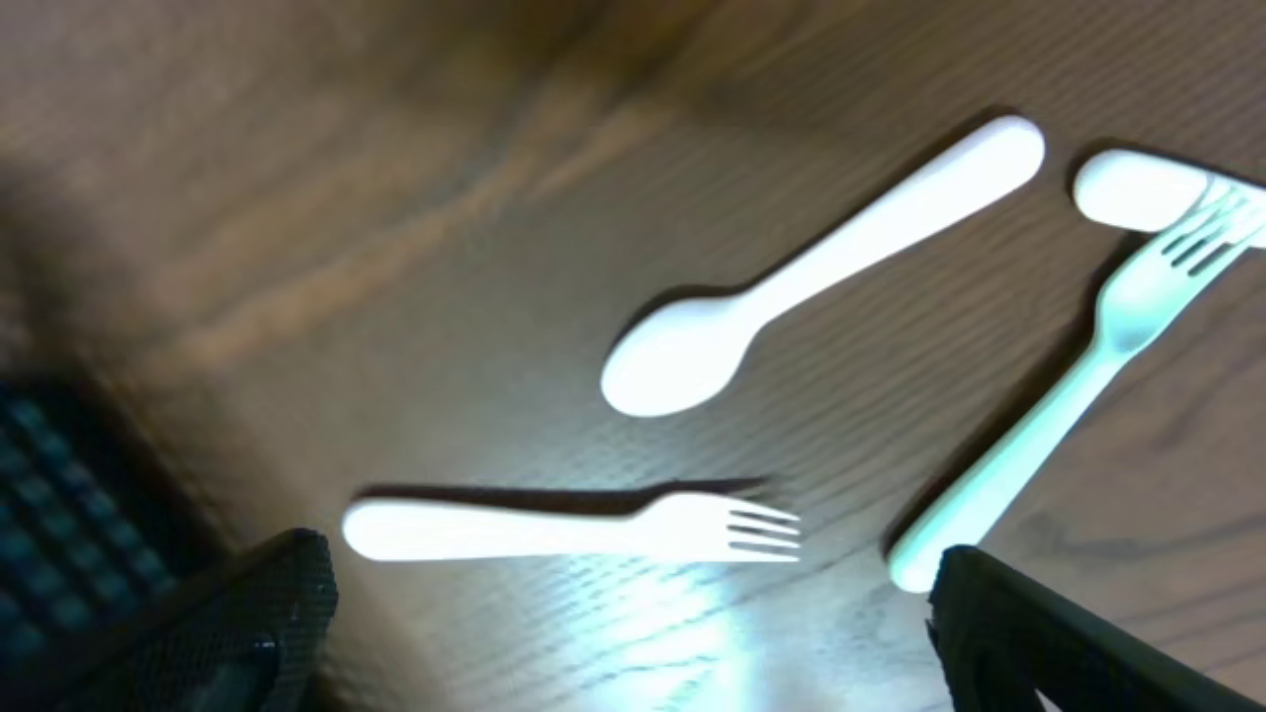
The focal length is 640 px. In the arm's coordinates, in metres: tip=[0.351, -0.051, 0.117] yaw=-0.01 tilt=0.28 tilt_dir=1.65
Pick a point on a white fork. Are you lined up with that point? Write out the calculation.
White fork: at (576, 529)
Going straight down, the gripper lands at: (638, 400)
Gap right in the picture ≈ -0.023 m
Gap up in the picture ≈ -0.048 m
Picture right, in the arm's axes = (cos(yaw), sin(yaw)) = (cos(-0.01), sin(-0.01)) = (1.000, -0.010)
Picture up, in the arm's axes = (-sin(yaw), cos(yaw)) = (0.010, 1.000)
Move = gap right × picture right + gap up × picture up = -0.023 × (1.000, -0.010) + (-0.048) × (0.010, 1.000) = (-0.023, -0.048) m
New position = tip + move = (0.351, -0.051) + (-0.023, -0.048) = (0.328, -0.099) m
Length of the move = √((-0.023)² + (-0.048)²) = 0.053 m
Lined up (within 0.02 m)? 0.053 ≥ 0.02, so no
